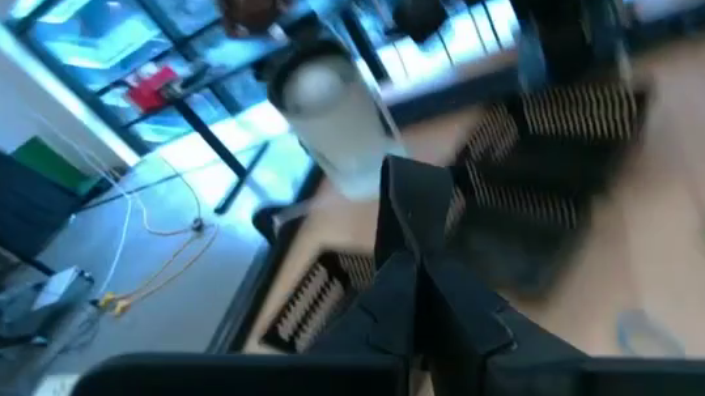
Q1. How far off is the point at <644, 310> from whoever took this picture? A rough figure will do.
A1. 28 centimetres

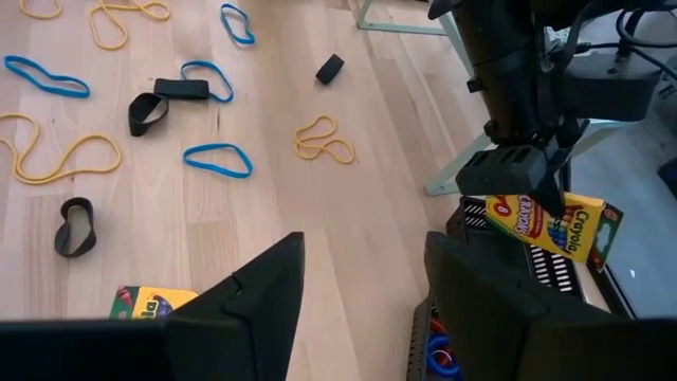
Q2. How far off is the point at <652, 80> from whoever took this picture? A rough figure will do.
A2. 21 centimetres

